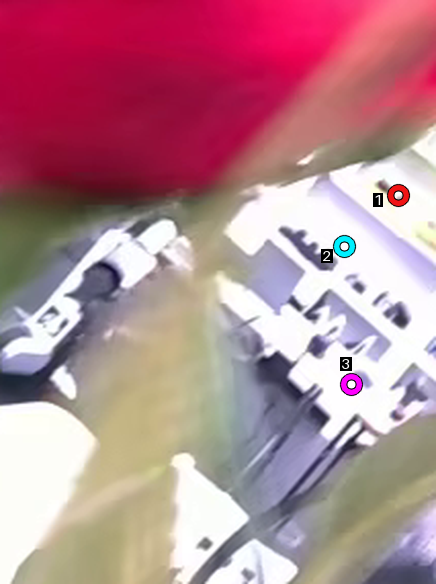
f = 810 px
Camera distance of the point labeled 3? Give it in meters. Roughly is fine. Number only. 3.0
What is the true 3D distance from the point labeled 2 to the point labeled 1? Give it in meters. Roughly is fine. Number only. 0.5
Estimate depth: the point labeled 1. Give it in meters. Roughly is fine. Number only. 5.6
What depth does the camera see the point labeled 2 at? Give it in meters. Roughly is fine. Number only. 5.7
